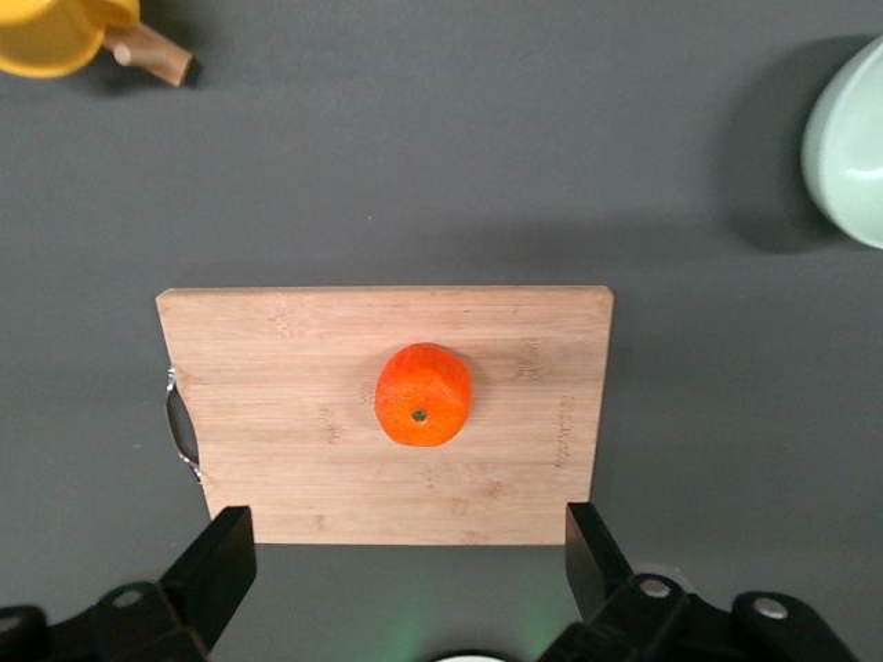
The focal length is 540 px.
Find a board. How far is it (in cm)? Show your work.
Location: (278, 366)
Edges: (191, 417), (598, 414)
Apparent size = sqrt((598 - 191)^2 + (417 - 414)^2) = 407 px
Actual size: about 32.6 cm
Depth = focal length * actual size / apparent size = 540 * 32.6 / 407 = 43.3 cm
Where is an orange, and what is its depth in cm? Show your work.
Location: (424, 385)
Edges: (422, 344), (422, 446)
Apparent size = 446 - 344 = 102 px
Actual size: about 7.2 cm
Depth = focal length * actual size / apparent size = 540 * 7.2 / 102 = 38.1 cm
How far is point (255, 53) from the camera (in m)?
0.334
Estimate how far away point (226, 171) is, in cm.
36.3
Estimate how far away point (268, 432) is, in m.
0.434
